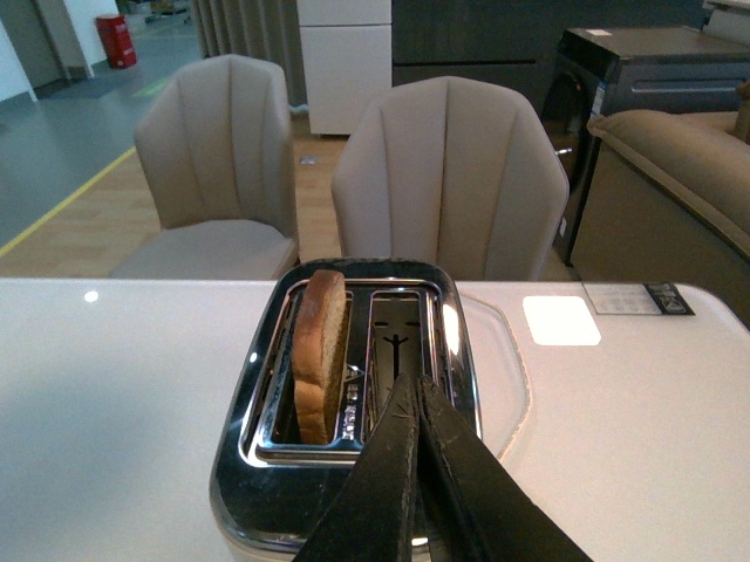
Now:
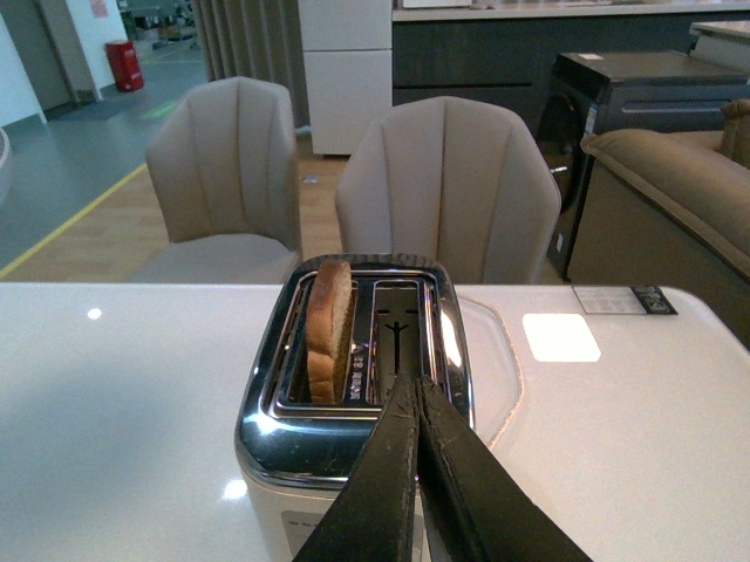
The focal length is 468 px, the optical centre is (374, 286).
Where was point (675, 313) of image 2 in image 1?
[692, 313]
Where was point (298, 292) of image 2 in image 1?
[286, 303]
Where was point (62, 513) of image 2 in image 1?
[36, 538]
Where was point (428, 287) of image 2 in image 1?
[431, 298]
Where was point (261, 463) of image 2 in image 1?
[239, 521]
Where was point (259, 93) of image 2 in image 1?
[252, 71]
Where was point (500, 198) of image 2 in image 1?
[505, 185]
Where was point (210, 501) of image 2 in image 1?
[195, 524]
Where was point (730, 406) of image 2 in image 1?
out of view
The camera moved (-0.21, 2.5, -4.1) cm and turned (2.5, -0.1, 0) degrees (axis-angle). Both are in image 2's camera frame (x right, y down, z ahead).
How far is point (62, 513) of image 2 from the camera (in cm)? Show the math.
Match in image 1: (36, 538)
Lens distortion: small
Corrected for the turn = (36, 538) rotated by (-2.5, 0.1, 0) degrees = (29, 565)
Disparity in y = 565 - 513 = 52 px
Pixels from centre = 565 - 286 = 279 px
Depth = (focal length · move down - pixels from centre · move ahead) / disparity = (468 · 2.5 - 279 · (-4.1)) / 52 = (1170 - (-1143.9)) / 52 = 2313.9 / 52 = 44.5 cm
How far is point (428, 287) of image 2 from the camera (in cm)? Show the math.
Match in image 1: (431, 298)
Lens distortion: small
Corrected for the turn = (431, 298) rotated by (-2.5, 0.1, 0) degrees = (432, 318)
Disparity in y = 318 - 287 = 31 px
Pixels from centre = 318 - 286 = 32 px
Depth = (focal length · move down - pixels from centre · move ahead) / disparity = (468 · 2.5 - 32 · (-4.1)) / 31 = (1170 - (-131.2)) / 31 = 1301.2 / 31 = 42.0 cm
